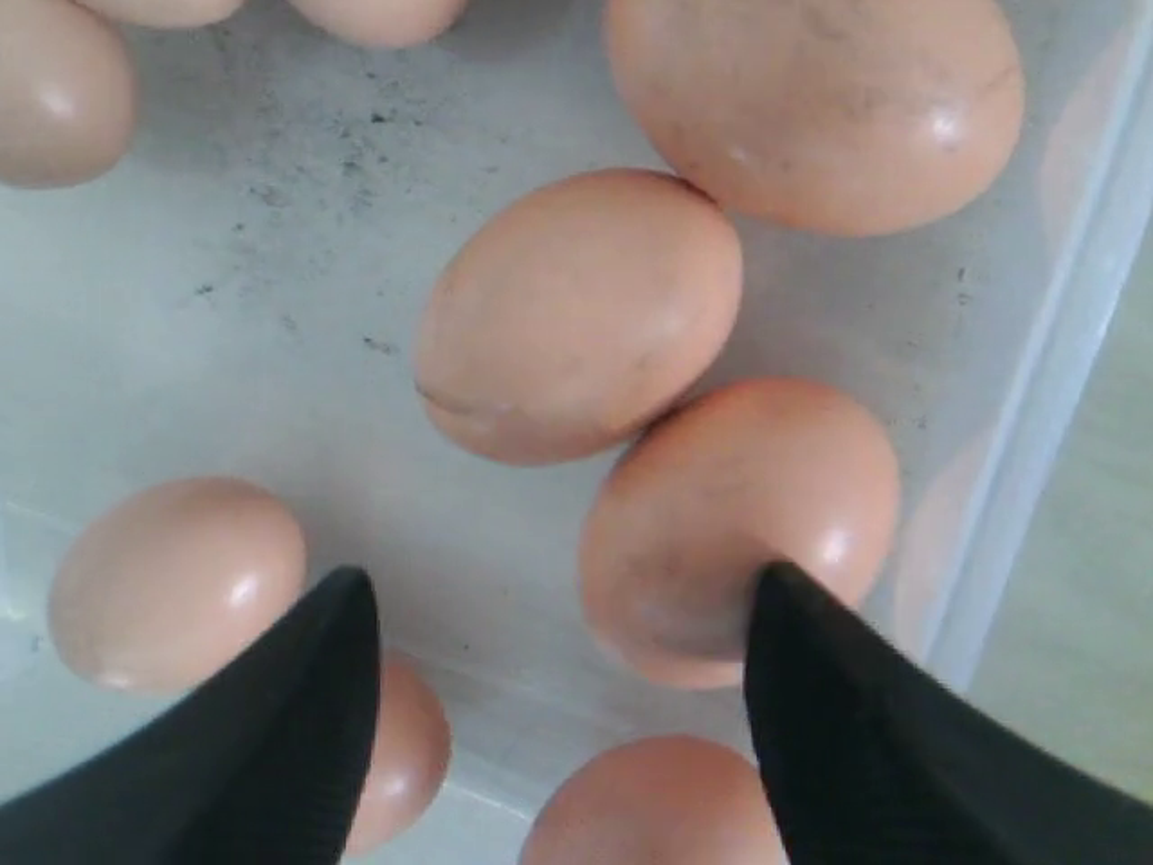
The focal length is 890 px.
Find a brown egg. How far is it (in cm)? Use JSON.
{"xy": [775, 469], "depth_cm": 12.3}
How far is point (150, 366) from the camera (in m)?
0.212
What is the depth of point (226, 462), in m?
0.210
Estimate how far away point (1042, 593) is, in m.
0.151
